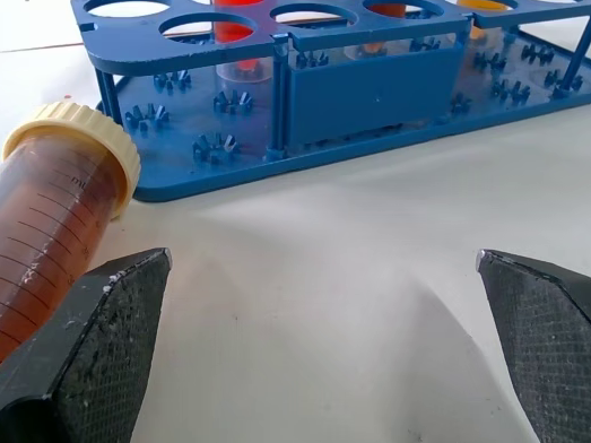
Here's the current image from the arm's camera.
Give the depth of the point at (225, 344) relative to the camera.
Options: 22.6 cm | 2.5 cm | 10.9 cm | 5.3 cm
10.9 cm
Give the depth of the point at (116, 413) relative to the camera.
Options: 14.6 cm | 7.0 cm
7.0 cm
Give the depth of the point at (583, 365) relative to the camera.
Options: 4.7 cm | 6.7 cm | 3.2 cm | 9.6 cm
6.7 cm
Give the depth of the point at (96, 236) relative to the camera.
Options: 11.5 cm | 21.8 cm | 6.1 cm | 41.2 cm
11.5 cm
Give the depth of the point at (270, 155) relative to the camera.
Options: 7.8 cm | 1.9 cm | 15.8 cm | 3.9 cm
15.8 cm
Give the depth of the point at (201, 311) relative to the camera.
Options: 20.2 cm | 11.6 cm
11.6 cm
